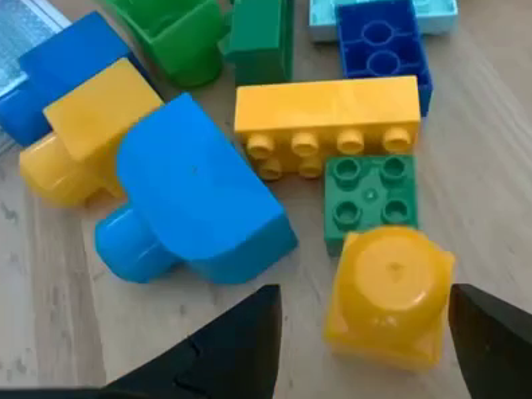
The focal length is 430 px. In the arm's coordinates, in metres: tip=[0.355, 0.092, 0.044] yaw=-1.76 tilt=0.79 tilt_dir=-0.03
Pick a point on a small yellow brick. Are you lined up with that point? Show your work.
Small yellow brick: pixel (391, 290)
Spot straight below the gripper: (365, 300)
Gap right in the image ~ 0.007 m
Gap up in the image ~ 0.000 m
Image right, in the arm's axes = (cos(yaw), sin(yaw)) = (cos(-1.76), sin(-1.76)) = (-0.188, -0.982)
Image up, in the arm's axes = (-sin(yaw), cos(yaw)) = (0.982, -0.188)
Move = gap right * image right + gap up * image up = 0.007 * (-0.188, -0.982) + 0.000 * (0.982, -0.188) = (-0.001, -0.007) m
Target = tip + move = (0.355, 0.092) + (-0.001, -0.007) = (0.354, 0.085) m
Distance to move = sqrt((-0.001)**2 + (-0.007)**2) = 0.007 m
Lined up (within 0.02 m)? 0.007 < 0.02, so yes
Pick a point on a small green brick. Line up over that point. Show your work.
Small green brick: pixel (370, 192)
Spot straight below the gripper: (365, 300)
Gap right in the image ~ 0.002 m
Gap up in the image ~ 0.044 m
Image right, in the arm's axes = (cos(yaw), sin(yaw)) = (cos(-1.76), sin(-1.76)) = (-0.188, -0.982)
Image up, in the arm's axes = (-sin(yaw), cos(yaw)) = (0.982, -0.188)
Move = gap right * image right + gap up * image up = 0.002 * (-0.188, -0.982) + 0.044 * (0.982, -0.188) = (0.043, -0.010) m
Target = tip + move = (0.355, 0.092) + (0.043, -0.010) = (0.398, 0.082) m
Distance to move = sqrt(0.043**2 + (-0.010)**2) = 0.044 m
Lined up already (within 0.02 m)? 0.044 >= 0.02, so no
